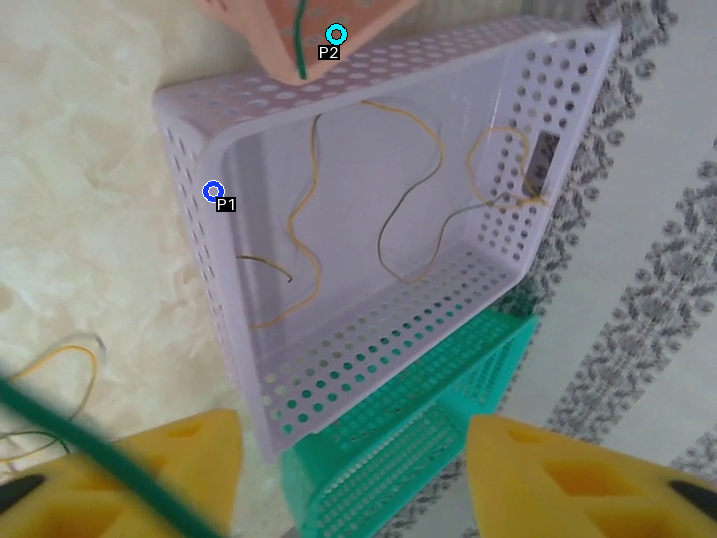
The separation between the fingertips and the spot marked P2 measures 6.0 inches.
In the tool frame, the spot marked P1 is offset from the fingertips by 2.1 inches to the left, 1.0 inches up and 3.7 inches forward.
